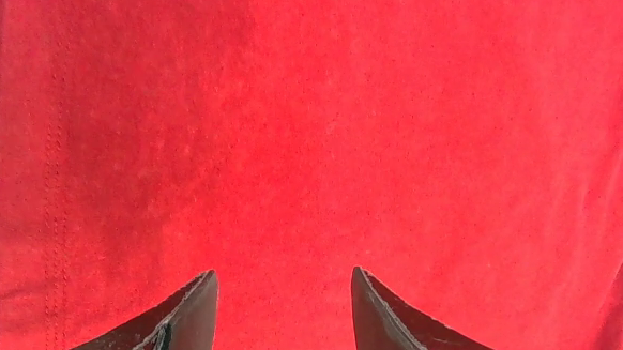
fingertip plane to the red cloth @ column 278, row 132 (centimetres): 8.6
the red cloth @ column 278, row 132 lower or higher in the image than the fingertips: higher
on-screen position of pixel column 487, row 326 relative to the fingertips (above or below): below
